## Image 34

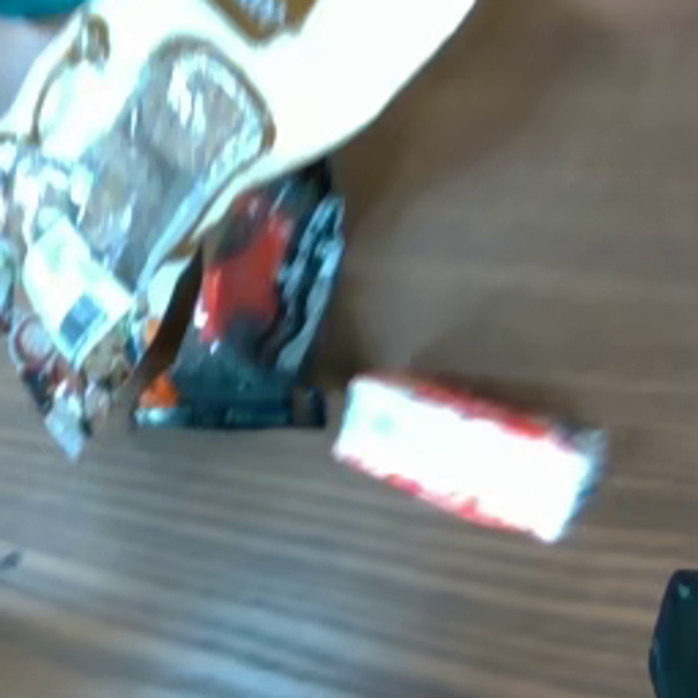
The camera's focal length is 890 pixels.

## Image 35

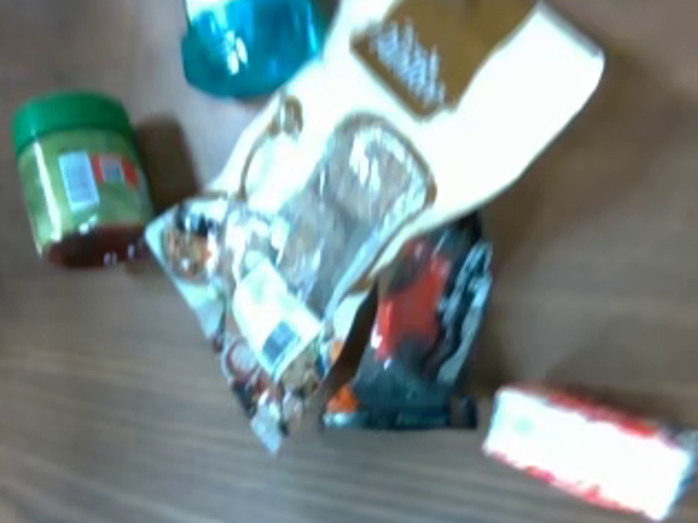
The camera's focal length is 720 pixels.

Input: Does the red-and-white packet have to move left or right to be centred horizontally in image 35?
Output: left
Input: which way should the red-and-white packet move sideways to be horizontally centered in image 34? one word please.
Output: left
